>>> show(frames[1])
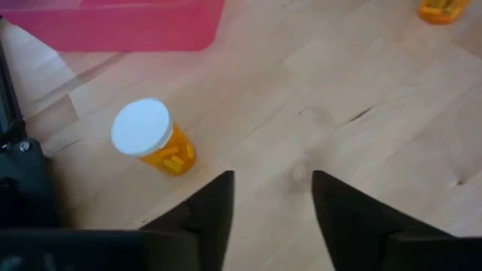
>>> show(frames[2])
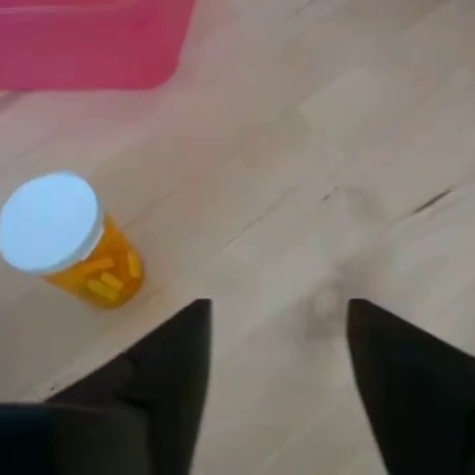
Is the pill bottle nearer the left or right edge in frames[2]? left
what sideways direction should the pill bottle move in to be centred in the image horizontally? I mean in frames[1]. right
